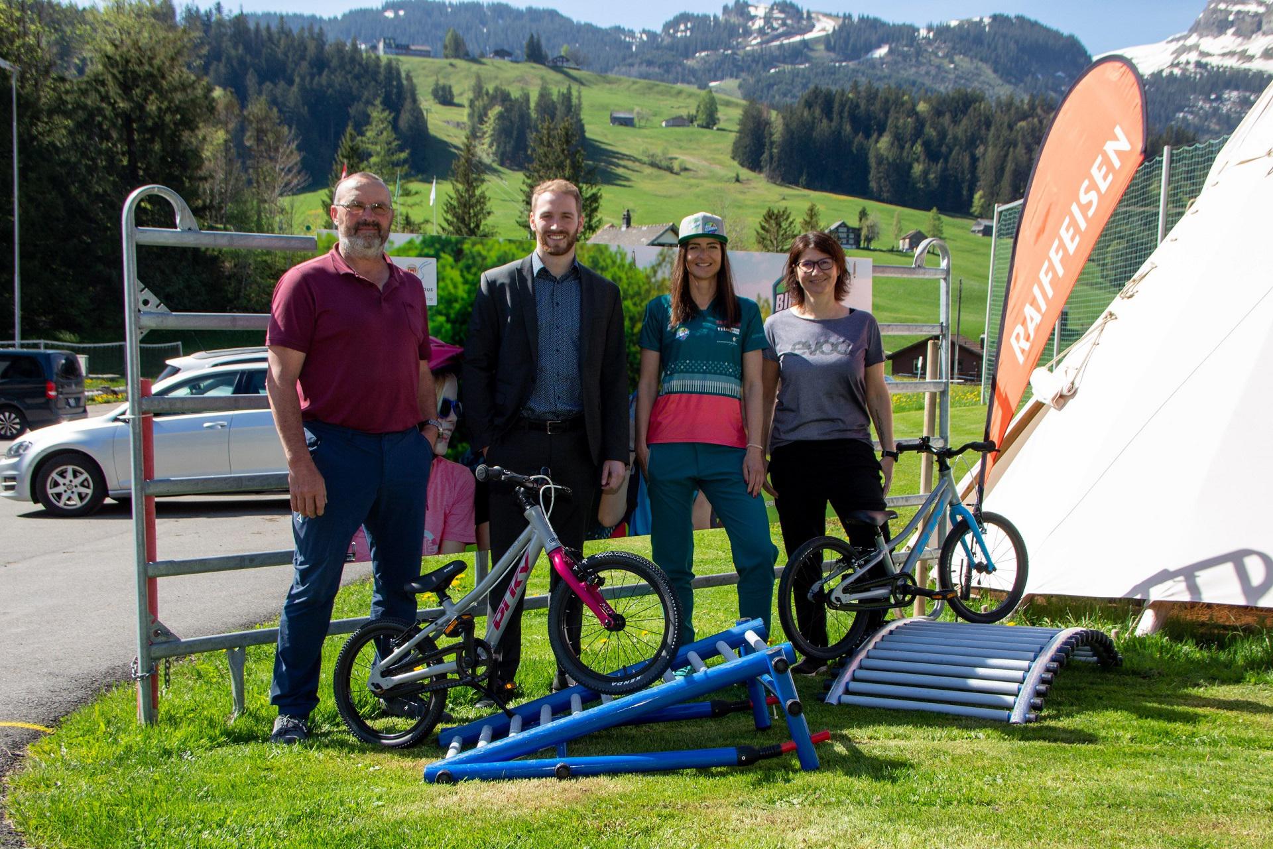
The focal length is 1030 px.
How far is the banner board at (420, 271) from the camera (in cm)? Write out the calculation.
Endpoints: (427, 257), (428, 305)
Physical size ~ 23.4 cm
Size in the image = sqrt((428 - 427)**2 + (305 - 257)**2) = 48 px
Depth = focal length * physical size / size in the image = 1030 * 23.4 / 48 = 502.1 cm
